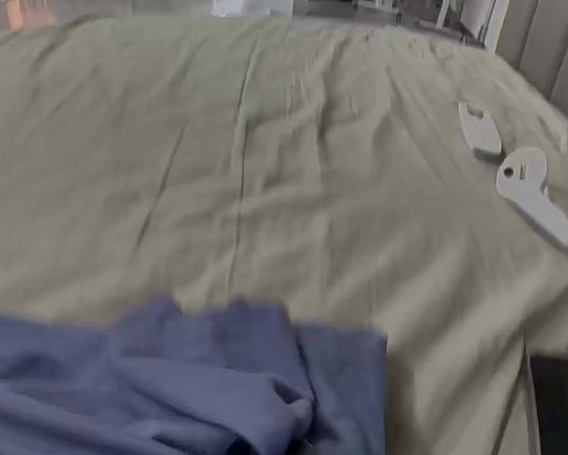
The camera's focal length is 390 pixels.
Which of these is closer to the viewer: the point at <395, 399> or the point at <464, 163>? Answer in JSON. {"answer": "point at <395, 399>"}
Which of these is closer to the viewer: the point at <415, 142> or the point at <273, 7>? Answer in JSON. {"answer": "point at <415, 142>"}
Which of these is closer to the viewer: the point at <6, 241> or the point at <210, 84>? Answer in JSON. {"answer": "point at <6, 241>"}
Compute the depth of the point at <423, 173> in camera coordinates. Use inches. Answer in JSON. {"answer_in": 16.4}
